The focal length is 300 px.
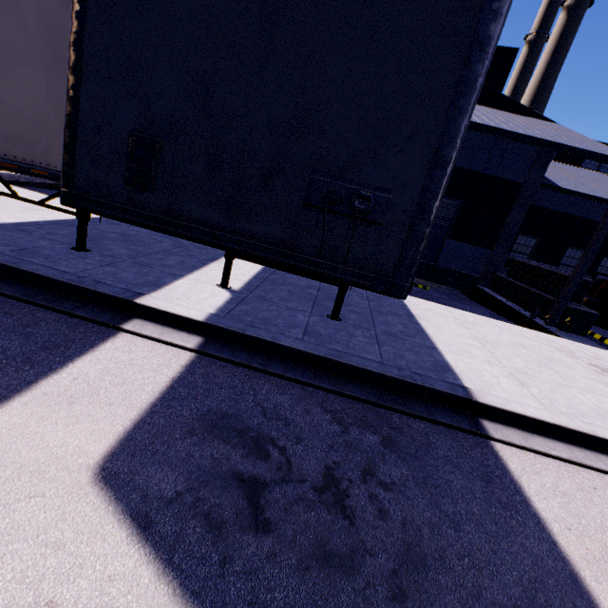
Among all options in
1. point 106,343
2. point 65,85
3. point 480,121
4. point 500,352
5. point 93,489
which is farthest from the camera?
point 480,121

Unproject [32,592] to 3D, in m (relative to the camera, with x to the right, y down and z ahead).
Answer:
(-1.44, 1.53, 1.61)

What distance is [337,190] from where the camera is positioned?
6.46 ft

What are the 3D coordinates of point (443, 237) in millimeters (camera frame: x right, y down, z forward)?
(7668, -3638, 16750)

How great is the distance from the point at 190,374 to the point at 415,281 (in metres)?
17.5

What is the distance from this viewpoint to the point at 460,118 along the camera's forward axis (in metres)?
1.83

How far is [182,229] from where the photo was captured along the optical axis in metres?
2.14

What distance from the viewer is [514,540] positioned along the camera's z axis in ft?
8.60

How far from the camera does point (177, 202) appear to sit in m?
2.11

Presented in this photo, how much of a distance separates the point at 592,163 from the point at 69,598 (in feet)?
107

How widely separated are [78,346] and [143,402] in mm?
1291

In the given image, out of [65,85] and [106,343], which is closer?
[106,343]

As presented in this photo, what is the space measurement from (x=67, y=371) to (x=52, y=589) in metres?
2.05

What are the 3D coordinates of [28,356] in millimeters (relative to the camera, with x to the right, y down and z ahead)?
(-2920, 558, 3217)

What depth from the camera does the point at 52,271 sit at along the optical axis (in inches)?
181

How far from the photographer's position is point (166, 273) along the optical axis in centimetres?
582

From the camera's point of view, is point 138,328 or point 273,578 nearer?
point 273,578

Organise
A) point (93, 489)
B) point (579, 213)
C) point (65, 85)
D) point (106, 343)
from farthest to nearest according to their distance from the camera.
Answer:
point (579, 213) → point (65, 85) → point (106, 343) → point (93, 489)

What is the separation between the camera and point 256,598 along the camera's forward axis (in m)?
1.82

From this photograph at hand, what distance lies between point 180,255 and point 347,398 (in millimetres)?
5321

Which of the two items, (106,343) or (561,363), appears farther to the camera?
(561,363)

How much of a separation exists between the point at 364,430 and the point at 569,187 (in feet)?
61.9

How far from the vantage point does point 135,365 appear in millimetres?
3518
